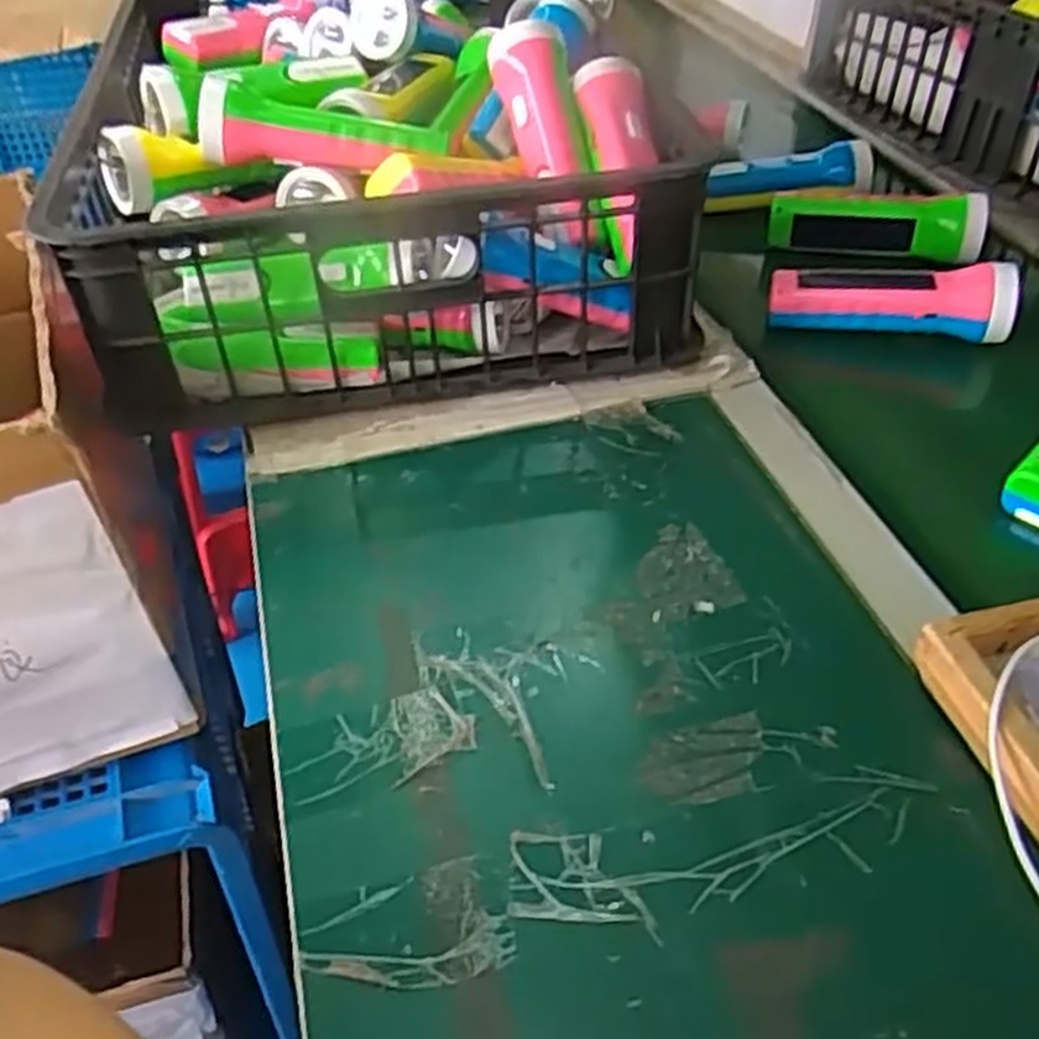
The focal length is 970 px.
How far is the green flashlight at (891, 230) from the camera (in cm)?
78.3
